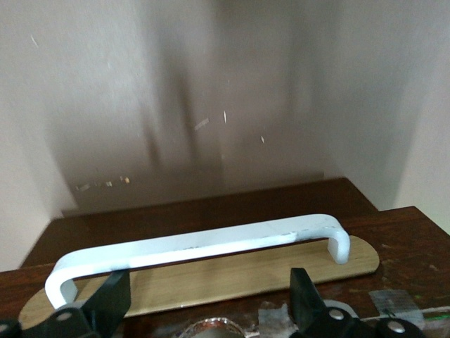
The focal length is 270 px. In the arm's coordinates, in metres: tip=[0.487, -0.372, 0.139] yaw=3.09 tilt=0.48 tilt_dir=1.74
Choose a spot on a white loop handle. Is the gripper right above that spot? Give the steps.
White loop handle: pixel (148, 253)
Where the gripper would land: (200, 159)
Offset right in the picture: about -0.032 m
Offset up in the picture: about 0.024 m (measured in the arm's xy plane; from this camera angle, the point appears below the landing spot)
Picture right, in the arm's axes = (cos(yaw), sin(yaw)) = (cos(3.09), sin(3.09)) = (-0.999, 0.052)
Picture up, in the arm's axes = (-sin(yaw), cos(yaw)) = (-0.052, -0.999)
Move = offset right * picture right + offset up * picture up = -0.032 * (-0.999, 0.052) + 0.024 * (-0.052, -0.999) = (0.031, -0.026) m
New position = tip + move = (0.487, -0.372) + (0.031, -0.026) = (0.518, -0.398) m
Distance to move = sqrt(0.031^2 + (-0.026)^2) = 0.040 m
Lined up (within 0.02 m)? 0.040 >= 0.02, so no
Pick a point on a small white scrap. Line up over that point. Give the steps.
Small white scrap: pixel (205, 121)
Where the gripper would land: (200, 159)
Offset right in the picture: about 0.009 m
Offset up in the picture: about 0.041 m
Picture right, in the arm's axes = (cos(yaw), sin(yaw)) = (cos(3.09), sin(3.09)) = (-0.999, 0.052)
Picture up, in the arm's axes = (-sin(yaw), cos(yaw)) = (-0.052, -0.999)
Move = offset right * picture right + offset up * picture up = 0.009 * (-0.999, 0.052) + 0.041 * (-0.052, -0.999) = (-0.011, -0.040) m
New position = tip + move = (0.487, -0.372) + (-0.011, -0.040) = (0.476, -0.412) m
Distance to move = sqrt((-0.011)^2 + (-0.040)^2) = 0.041 m
Lined up before moving (within 0.02 m)? 0.041 >= 0.02, so no
